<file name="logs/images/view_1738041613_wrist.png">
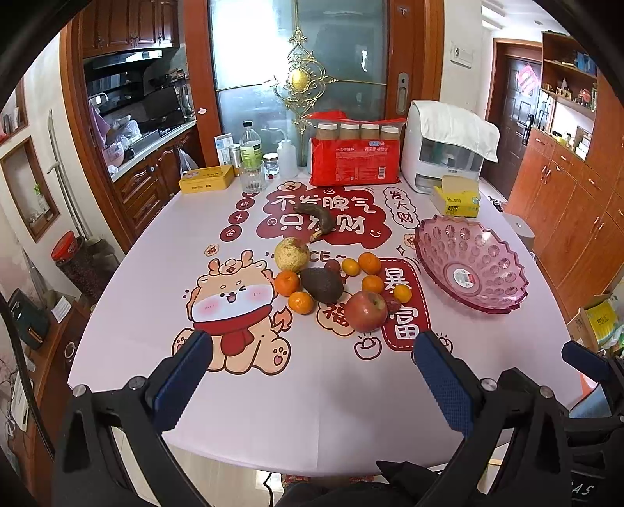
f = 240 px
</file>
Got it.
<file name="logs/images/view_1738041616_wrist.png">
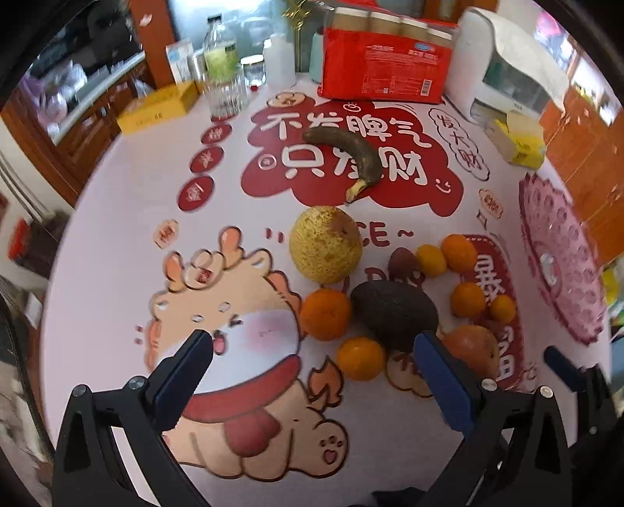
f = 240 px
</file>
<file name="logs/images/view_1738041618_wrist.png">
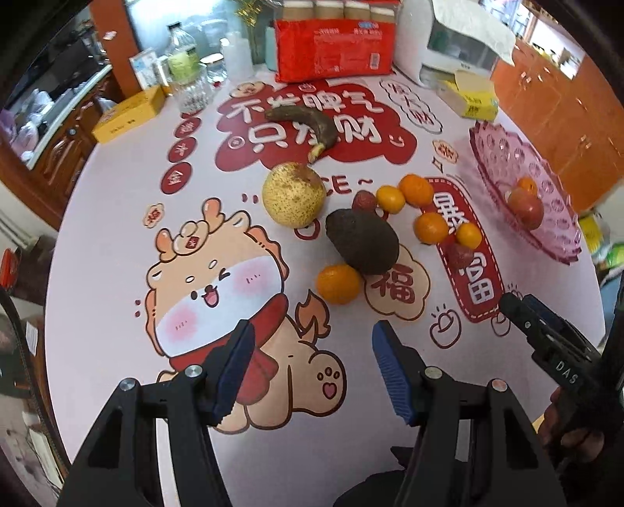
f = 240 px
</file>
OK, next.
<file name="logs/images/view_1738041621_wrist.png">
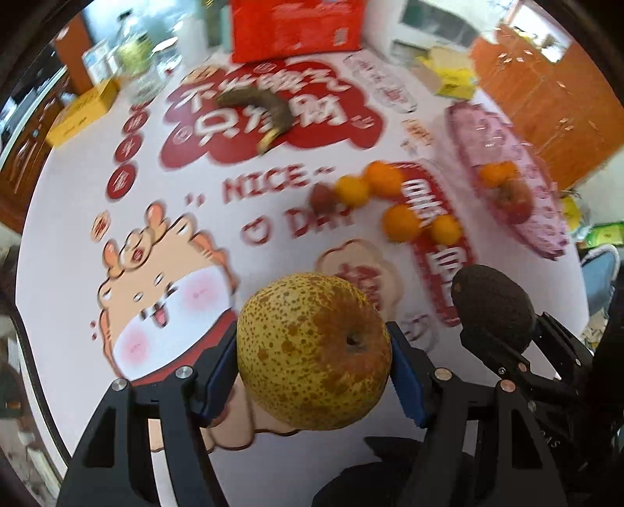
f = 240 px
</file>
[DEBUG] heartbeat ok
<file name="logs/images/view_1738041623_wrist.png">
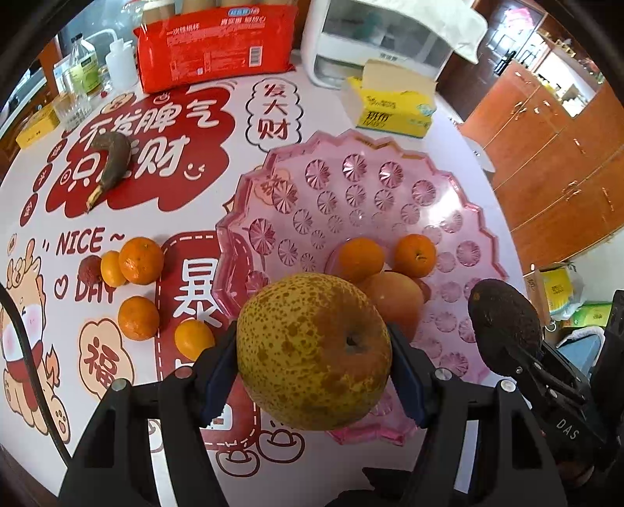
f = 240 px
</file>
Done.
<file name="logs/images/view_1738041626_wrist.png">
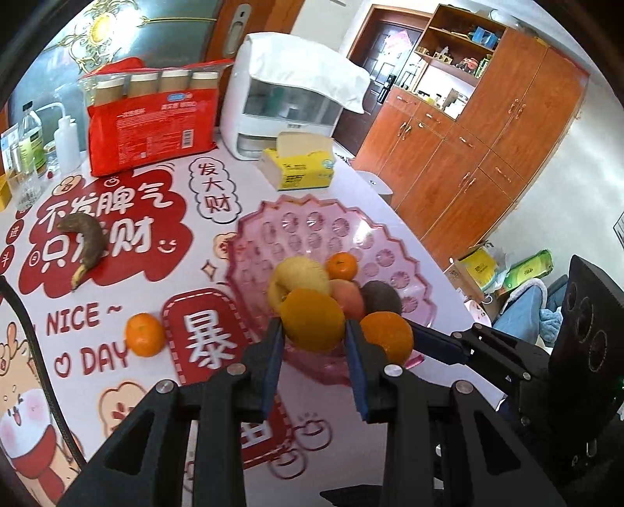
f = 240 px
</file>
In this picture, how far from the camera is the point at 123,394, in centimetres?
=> 16.2 cm
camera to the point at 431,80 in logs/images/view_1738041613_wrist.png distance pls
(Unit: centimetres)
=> 54.4 cm
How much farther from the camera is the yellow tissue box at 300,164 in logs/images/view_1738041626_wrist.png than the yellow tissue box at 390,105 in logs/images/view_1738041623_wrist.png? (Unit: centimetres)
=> 15.9 cm
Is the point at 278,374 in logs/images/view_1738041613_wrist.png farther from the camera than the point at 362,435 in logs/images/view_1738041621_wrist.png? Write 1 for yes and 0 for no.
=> 1
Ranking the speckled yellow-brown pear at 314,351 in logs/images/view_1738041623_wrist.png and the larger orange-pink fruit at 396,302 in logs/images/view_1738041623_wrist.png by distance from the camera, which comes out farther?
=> the larger orange-pink fruit
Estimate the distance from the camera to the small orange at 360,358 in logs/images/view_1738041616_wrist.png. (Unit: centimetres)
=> 17.7 cm
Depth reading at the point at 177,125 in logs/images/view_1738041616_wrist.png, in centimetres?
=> 36.3 cm
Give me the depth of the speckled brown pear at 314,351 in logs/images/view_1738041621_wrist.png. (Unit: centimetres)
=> 7.6 cm
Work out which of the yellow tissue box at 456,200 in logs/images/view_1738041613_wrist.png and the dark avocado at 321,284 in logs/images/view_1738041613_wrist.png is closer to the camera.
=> the dark avocado
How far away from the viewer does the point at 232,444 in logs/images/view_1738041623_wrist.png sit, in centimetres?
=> 16.0 cm
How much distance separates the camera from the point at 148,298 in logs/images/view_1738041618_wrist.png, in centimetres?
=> 23.5 cm
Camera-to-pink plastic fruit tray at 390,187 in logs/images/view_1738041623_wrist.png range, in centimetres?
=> 24.2 cm
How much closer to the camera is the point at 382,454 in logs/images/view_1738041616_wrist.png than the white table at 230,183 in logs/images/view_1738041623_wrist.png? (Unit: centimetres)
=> 7.8 cm
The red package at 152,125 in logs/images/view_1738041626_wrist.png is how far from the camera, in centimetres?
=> 32.2 cm
